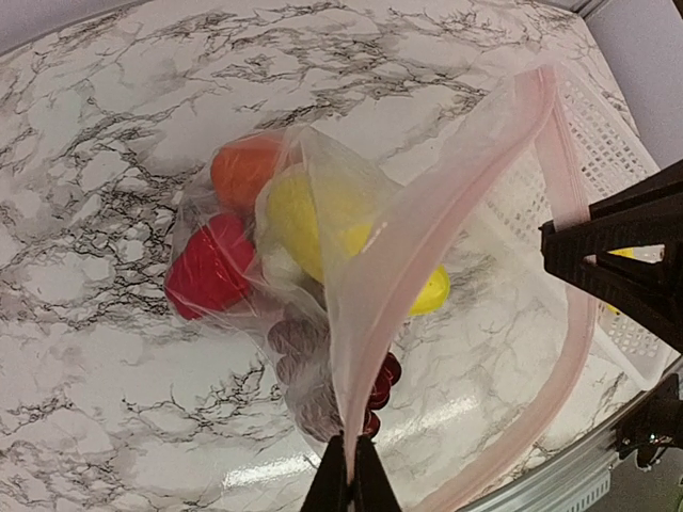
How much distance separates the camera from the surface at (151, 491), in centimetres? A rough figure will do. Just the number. 28
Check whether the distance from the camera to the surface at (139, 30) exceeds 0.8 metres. nope
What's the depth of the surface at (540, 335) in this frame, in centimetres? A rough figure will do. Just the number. 38
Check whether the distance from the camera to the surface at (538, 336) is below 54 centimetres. yep
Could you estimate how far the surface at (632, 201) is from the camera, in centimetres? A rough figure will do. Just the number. 10
